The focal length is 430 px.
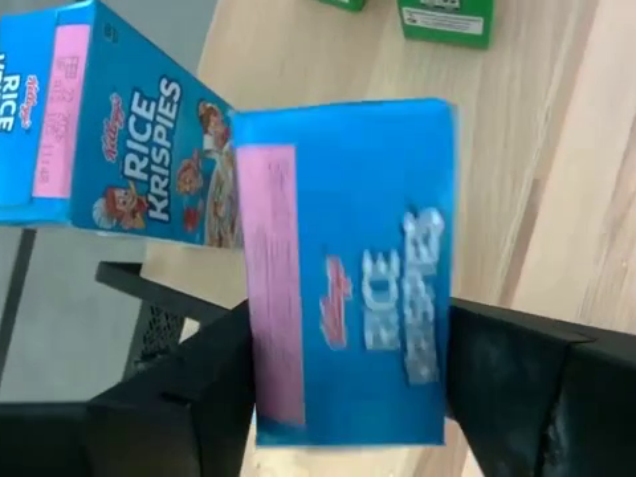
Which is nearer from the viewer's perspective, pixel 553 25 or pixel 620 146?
pixel 553 25

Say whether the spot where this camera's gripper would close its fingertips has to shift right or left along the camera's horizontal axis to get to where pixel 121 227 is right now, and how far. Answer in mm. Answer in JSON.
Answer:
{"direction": "left", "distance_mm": 76}

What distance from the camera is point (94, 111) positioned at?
0.452 ft

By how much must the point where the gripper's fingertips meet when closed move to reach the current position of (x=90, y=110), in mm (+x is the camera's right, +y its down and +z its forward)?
(-80, -62, 26)

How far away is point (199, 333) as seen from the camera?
8.2 cm

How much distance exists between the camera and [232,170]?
22.5 centimetres

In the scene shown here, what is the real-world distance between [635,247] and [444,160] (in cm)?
31.1

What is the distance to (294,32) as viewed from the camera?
24.8 centimetres

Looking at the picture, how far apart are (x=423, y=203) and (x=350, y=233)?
15 mm

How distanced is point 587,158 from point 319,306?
325 millimetres

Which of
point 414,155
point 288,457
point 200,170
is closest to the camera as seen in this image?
point 414,155

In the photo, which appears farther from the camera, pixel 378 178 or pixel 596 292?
pixel 596 292

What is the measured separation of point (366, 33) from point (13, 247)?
1.772 m

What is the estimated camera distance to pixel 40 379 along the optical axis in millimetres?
1455

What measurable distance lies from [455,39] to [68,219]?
7.26 inches

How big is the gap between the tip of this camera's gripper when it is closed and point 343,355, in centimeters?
2.3

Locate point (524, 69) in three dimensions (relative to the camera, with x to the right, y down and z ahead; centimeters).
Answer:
(9.7, -8.0, 20.6)

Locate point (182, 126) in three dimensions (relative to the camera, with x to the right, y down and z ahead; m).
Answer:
(-0.058, -0.048, 0.181)

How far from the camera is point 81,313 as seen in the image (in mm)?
1430

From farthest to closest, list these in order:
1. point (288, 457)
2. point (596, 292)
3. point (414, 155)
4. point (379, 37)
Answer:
point (288, 457)
point (596, 292)
point (379, 37)
point (414, 155)

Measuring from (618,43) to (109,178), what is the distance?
1.221ft

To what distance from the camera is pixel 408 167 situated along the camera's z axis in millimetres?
80

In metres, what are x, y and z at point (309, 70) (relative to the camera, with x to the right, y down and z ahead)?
(-0.005, -0.095, 0.243)

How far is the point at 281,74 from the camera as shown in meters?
0.249

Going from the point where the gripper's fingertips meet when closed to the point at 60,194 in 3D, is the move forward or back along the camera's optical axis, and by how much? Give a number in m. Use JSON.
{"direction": "forward", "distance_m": 0.019}

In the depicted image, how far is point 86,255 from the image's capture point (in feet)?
4.750

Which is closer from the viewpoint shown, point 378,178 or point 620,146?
point 378,178
